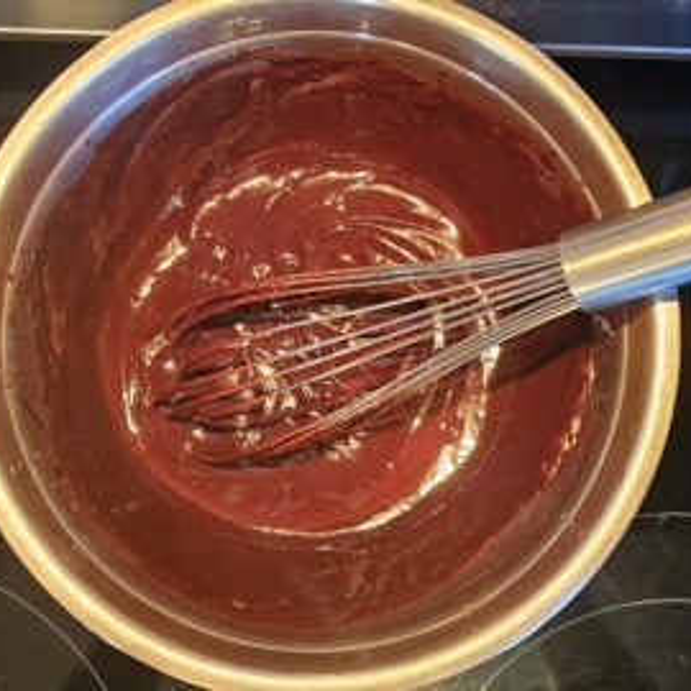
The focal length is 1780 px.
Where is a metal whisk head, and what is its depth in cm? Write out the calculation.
Position in the image: (346, 344)
Opposite edges: (157, 400), (561, 277)
Span in pixels = sqrt((561 - 157)**2 + (400 - 277)**2) = 422 px
Physical span ~ 12.8 cm
Distance from the camera = focal length * physical span / span in pixels = 1780 * 12.8 / 422 = 54.0 cm
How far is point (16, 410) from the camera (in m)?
0.509
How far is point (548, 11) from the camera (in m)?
0.563
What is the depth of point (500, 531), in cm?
52.3
